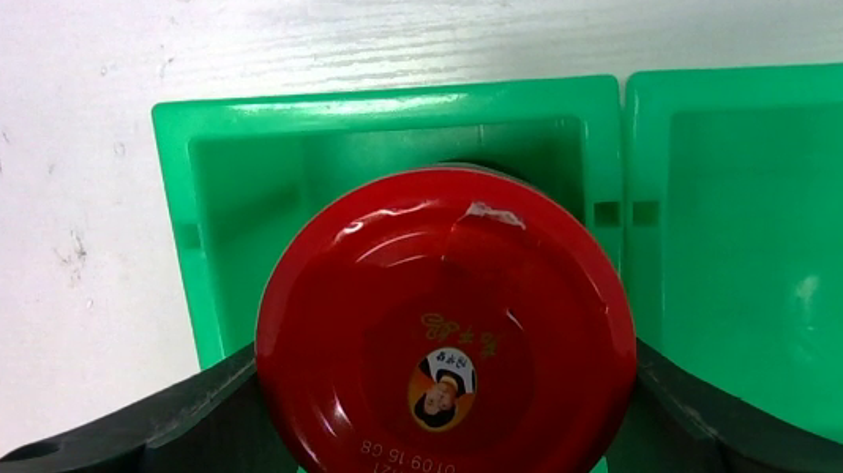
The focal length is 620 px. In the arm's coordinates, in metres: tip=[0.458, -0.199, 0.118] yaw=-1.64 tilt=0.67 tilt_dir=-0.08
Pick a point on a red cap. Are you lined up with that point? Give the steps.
Red cap: at (447, 333)
Going straight down, the gripper lands at: (456, 335)
Gap right in the picture: about 0.000 m
Gap up in the picture: about 0.014 m
Picture right, in the arm's axes = (cos(yaw), sin(yaw)) = (cos(-1.64), sin(-1.64)) = (-0.069, -0.998)
Picture up, in the arm's axes = (-sin(yaw), cos(yaw)) = (0.998, -0.069)
Move = gap right * picture right + gap up * picture up = 0.000 * (-0.069, -0.998) + 0.014 * (0.998, -0.069) = (0.014, -0.001) m
New position = tip + move = (0.458, -0.199) + (0.014, -0.001) = (0.472, -0.200) m
Distance to move = sqrt(0.014^2 + (-0.001)^2) = 0.014 m
Lined up (within 0.02 m)? 0.014 < 0.02, so yes
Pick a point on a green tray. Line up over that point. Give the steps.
Green tray: at (251, 167)
Going straight down, the gripper lands at: (456, 335)
Gap right in the picture: about -0.060 m
Gap up in the picture: about 0.038 m
Picture right, in the arm's axes = (cos(yaw), sin(yaw)) = (cos(-1.64), sin(-1.64)) = (-0.069, -0.998)
Picture up, in the arm's axes = (-sin(yaw), cos(yaw)) = (0.998, -0.069)
Move = gap right * picture right + gap up * picture up = -0.060 * (-0.069, -0.998) + 0.038 * (0.998, -0.069) = (0.042, 0.057) m
New position = tip + move = (0.458, -0.199) + (0.042, 0.057) = (0.500, -0.142) m
Distance to move = sqrt(0.042^2 + 0.057^2) = 0.071 m
Lined up to begin with (within 0.02 m)? 0.071 >= 0.02, so no
